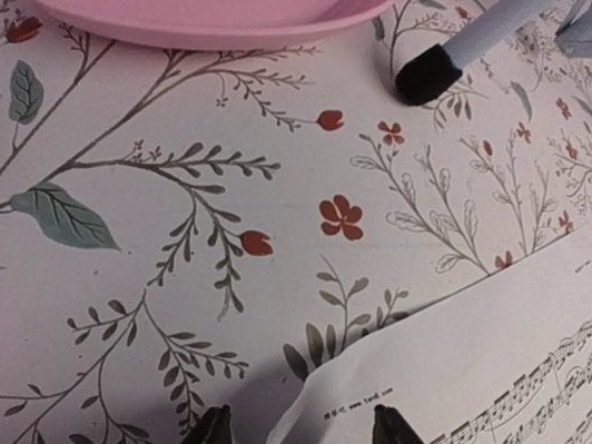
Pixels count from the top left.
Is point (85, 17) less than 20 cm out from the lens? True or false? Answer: true
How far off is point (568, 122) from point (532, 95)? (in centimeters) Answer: 3.6 cm
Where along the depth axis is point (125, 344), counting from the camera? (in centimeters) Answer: 9.7 cm
